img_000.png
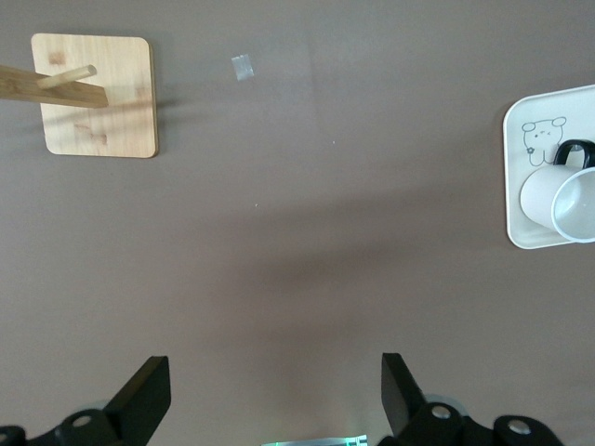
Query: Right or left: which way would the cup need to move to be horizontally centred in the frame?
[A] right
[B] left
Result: [B] left
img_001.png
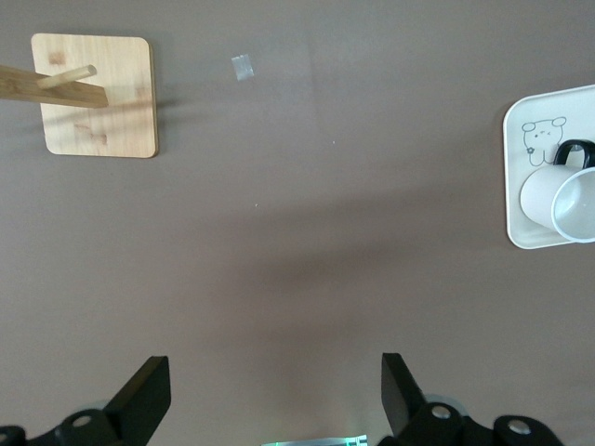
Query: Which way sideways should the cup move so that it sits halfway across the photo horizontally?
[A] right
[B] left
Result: [B] left
